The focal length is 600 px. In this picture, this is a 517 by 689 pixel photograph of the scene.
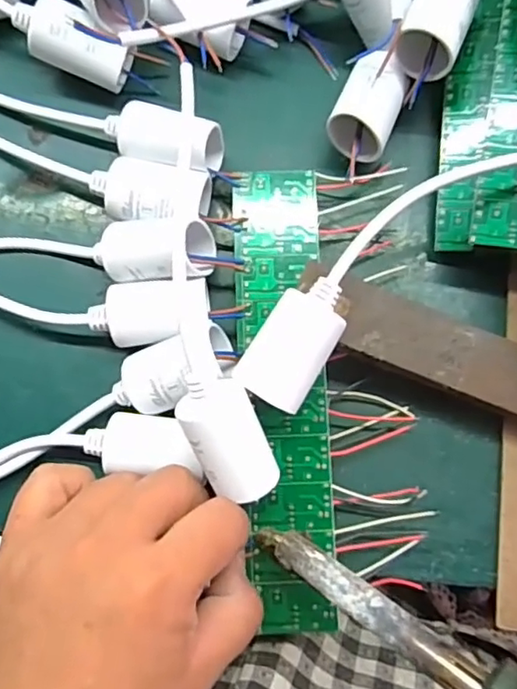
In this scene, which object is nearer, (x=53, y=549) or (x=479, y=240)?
(x=53, y=549)

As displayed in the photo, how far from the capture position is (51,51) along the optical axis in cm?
28.2

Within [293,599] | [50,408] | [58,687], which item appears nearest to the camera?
[58,687]

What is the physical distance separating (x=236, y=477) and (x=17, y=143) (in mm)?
197

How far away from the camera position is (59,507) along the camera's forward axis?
0.234 meters

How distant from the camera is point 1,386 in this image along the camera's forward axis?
0.932 ft

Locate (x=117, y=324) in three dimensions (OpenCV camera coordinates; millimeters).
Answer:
(-60, -8, 262)

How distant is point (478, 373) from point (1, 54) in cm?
28.3

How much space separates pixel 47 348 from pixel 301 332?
0.126 metres

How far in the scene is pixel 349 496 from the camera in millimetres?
263

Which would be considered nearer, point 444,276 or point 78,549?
point 78,549

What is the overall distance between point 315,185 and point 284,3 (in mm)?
89

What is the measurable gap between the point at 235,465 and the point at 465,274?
0.148 metres

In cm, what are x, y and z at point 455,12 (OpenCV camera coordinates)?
(8.7, -14.5, 26.2)

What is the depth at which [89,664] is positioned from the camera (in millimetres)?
193

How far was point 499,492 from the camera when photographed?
272 mm

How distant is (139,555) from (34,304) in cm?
14.4

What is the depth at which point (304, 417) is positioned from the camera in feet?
0.872

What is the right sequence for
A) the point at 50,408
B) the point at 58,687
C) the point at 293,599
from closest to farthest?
the point at 58,687, the point at 293,599, the point at 50,408

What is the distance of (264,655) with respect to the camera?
25.9cm

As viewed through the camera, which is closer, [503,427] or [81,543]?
[81,543]

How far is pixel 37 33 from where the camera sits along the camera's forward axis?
0.278 m

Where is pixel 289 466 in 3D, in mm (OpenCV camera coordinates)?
(14, 54, 262)
